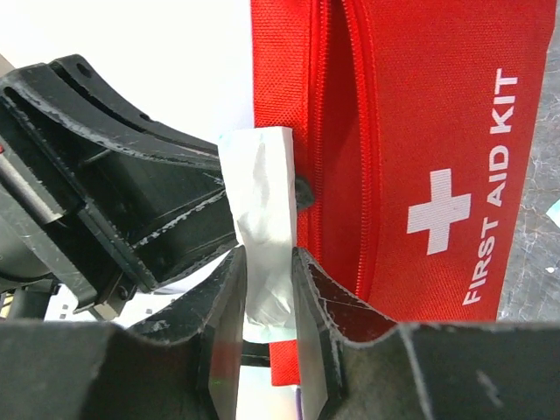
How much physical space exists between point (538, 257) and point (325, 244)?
0.550 feet

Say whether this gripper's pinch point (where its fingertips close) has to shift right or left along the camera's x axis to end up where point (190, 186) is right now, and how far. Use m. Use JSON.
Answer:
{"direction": "left", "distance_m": 0.034}

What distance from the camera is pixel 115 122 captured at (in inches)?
5.83

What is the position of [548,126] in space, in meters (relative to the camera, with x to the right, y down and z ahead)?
(0.184, -0.057, 0.261)

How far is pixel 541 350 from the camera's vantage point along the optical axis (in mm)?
33

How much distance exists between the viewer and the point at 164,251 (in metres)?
0.168

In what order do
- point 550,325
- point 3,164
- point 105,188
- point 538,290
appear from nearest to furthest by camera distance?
point 550,325
point 3,164
point 105,188
point 538,290

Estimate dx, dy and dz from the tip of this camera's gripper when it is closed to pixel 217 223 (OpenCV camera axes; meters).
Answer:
(-0.023, -0.011, 0.018)

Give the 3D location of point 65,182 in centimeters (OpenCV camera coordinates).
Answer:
(-8.1, -1.0, 14.0)

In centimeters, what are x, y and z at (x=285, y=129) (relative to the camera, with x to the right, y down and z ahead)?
(0.2, -3.1, 14.6)

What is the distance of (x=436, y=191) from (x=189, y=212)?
10.2 cm

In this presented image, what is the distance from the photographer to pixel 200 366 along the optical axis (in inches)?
2.35

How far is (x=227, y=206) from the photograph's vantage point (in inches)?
6.45

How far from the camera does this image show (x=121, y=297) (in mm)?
157

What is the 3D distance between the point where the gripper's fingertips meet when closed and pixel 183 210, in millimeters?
43

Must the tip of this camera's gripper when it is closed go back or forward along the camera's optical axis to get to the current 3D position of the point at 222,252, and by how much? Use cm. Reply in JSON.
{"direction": "forward", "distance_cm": 1.9}

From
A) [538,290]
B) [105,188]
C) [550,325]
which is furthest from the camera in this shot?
[538,290]

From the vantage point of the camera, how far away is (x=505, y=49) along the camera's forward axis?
145 mm

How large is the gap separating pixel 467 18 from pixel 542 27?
3.8 cm

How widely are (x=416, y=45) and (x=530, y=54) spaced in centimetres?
5.3

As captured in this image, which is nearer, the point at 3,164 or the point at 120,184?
the point at 3,164

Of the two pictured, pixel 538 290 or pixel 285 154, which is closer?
pixel 285 154

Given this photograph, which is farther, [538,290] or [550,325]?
[538,290]

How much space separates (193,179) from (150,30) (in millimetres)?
449

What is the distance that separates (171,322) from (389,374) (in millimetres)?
49

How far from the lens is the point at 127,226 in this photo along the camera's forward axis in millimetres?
157

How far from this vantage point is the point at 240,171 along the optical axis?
5.75 inches
